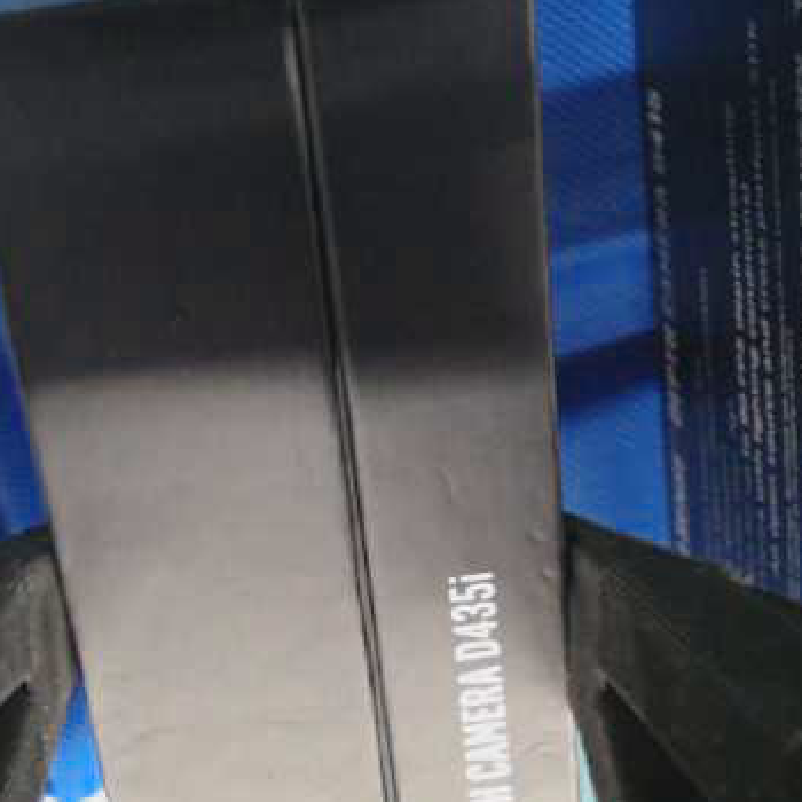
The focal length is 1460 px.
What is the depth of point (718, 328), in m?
0.195
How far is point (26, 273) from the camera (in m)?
0.127
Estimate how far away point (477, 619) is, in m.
0.146
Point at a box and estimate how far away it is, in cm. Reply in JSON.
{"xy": [418, 44], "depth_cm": 11.8}
